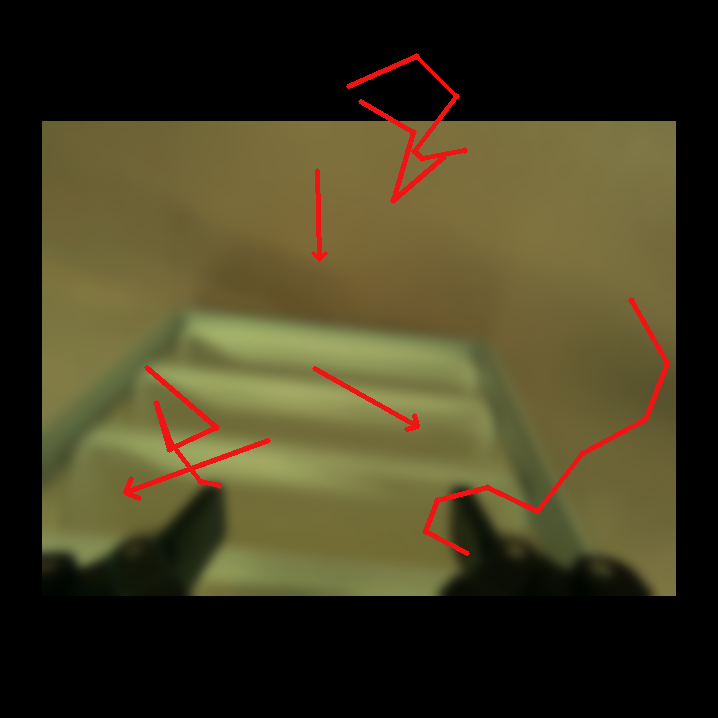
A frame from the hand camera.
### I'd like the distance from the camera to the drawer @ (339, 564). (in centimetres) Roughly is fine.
18 cm

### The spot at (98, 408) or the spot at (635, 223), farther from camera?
The spot at (635, 223)

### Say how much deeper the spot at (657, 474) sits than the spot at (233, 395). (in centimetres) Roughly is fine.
14 cm

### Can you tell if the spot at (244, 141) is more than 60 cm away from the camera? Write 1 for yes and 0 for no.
0

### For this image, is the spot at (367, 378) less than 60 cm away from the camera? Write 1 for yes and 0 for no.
1

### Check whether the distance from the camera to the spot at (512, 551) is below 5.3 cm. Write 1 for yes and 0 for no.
0

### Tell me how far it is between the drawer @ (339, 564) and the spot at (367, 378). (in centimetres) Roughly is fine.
19 cm

